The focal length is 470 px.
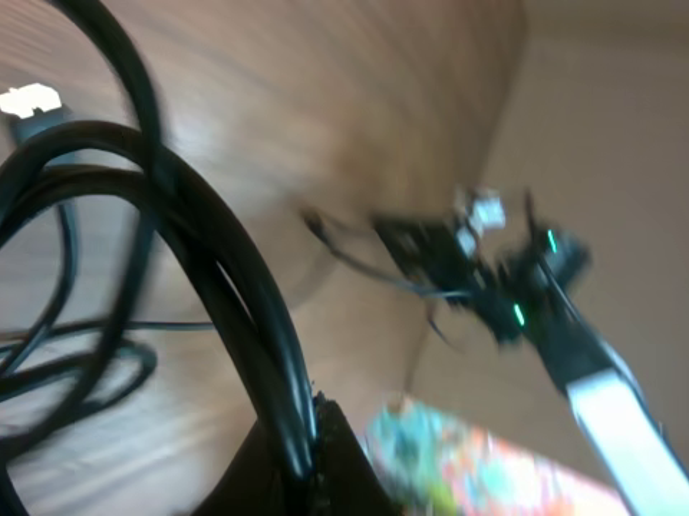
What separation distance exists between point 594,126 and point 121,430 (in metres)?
0.902

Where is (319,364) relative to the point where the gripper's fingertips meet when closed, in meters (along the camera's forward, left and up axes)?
(0.485, 0.023, -0.099)

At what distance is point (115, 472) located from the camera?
0.327 meters

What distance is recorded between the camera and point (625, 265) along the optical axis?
0.830 m

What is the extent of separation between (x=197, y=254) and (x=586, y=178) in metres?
0.926

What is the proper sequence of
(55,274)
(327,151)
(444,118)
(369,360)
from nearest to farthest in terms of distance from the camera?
1. (55,274)
2. (327,151)
3. (444,118)
4. (369,360)

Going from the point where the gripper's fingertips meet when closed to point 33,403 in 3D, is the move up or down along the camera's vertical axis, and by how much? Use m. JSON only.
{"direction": "down", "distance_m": 0.050}

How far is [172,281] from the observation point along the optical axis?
31.6 cm

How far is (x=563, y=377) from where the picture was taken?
460 mm

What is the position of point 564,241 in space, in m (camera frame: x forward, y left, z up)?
(0.499, -0.225, 0.017)

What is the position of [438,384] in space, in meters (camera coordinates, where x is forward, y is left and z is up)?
(0.986, -0.193, -0.264)

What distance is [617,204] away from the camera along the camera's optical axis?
84.5 cm

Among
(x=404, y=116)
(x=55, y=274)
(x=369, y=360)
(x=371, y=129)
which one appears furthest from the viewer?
(x=369, y=360)

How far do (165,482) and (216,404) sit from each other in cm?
7.5

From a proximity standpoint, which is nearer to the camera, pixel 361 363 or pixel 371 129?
pixel 371 129

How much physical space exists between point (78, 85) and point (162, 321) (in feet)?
0.545

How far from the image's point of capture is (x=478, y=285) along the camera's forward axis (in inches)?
19.97

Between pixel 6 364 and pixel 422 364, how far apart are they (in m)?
0.865

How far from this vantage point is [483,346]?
3.112 feet

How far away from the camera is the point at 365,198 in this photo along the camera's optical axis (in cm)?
53.8

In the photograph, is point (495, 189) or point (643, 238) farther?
point (495, 189)

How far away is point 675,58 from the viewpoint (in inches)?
32.69

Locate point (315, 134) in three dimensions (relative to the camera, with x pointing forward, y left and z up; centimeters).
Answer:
(40.7, 2.7, 10.9)

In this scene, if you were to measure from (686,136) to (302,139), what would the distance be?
0.731 meters

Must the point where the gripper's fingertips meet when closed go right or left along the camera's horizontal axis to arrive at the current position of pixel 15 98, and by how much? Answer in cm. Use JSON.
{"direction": "left", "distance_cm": 13.8}

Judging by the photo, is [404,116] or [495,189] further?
[495,189]

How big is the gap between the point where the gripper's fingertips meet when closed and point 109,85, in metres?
0.216
